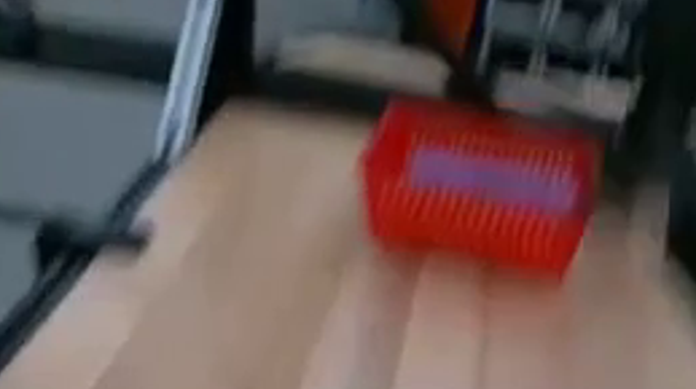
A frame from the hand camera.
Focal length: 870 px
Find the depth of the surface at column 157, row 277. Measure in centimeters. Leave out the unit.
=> 51.8
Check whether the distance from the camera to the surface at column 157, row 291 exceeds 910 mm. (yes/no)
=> no
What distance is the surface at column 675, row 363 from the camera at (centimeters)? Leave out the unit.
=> 47.4
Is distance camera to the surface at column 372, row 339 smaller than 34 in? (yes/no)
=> yes
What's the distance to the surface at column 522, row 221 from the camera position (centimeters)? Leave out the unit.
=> 52.8
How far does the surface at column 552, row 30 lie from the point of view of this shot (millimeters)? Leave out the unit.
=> 2429
